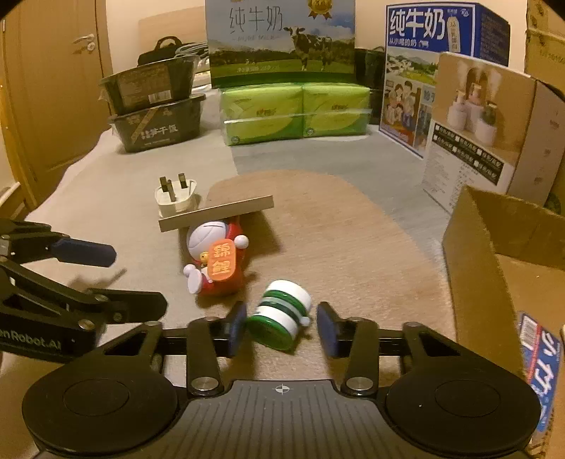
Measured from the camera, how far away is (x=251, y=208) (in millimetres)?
188

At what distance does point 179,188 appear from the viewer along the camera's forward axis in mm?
267

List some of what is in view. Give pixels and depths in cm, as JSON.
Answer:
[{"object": "flat board", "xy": [215, 214], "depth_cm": 18.2}, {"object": "small cylindrical green-and-white jar", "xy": [283, 314], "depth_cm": 14.2}, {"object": "open cardboard box", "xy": [494, 254], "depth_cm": 11.3}, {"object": "white plug", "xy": [175, 196], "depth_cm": 25.6}]

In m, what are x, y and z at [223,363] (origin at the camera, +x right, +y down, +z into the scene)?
(-0.034, 0.071, 0.146)

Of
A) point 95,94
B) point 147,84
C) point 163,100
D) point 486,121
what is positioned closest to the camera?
point 486,121

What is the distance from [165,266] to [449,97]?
328 millimetres

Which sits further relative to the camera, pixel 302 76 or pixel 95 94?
pixel 95 94

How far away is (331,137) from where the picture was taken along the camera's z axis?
0.431 m

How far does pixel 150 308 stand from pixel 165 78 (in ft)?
1.410

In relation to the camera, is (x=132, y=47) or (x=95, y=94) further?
(x=95, y=94)

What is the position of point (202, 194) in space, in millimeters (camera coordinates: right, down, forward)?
(-91, -59, 295)

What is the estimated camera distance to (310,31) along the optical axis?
1.150 ft

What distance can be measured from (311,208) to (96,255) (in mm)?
203

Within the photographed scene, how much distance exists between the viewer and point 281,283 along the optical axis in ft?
0.511

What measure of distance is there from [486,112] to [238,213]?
24.4 centimetres

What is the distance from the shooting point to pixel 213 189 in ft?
0.991

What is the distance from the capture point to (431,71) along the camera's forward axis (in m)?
0.286

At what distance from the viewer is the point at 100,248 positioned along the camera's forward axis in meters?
0.172
